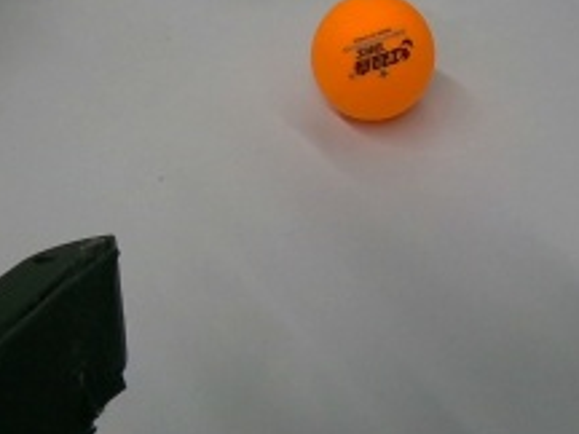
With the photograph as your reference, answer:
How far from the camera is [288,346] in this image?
15.3 centimetres

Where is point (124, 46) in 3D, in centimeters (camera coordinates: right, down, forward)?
(-6.4, -6.7, 23.6)

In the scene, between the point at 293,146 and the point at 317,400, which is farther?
the point at 293,146

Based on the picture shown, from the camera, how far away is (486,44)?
0.217 metres

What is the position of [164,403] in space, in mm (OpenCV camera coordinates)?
(-30, 46, 148)

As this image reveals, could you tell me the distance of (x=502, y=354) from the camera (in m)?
0.144

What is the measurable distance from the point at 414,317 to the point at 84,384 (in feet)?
0.330

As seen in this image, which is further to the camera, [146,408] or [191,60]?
[191,60]

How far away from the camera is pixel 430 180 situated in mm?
180

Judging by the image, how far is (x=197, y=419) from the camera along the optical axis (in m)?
0.144

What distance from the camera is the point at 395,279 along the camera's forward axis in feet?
0.527

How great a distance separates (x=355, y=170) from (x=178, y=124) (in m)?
0.065

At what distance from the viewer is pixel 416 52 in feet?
0.563

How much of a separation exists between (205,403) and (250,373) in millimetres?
13

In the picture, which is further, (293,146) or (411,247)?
(293,146)

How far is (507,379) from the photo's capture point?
14.0 cm

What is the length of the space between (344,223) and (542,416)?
75 mm

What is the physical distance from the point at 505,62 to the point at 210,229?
124 mm

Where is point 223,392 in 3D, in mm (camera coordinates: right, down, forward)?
(-16, 44, 148)

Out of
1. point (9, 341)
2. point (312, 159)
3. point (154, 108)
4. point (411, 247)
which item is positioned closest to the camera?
point (9, 341)

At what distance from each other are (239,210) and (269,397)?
6.0 cm

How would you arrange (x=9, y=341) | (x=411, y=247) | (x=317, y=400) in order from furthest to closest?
(x=411, y=247), (x=317, y=400), (x=9, y=341)

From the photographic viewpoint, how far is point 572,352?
5.59 inches
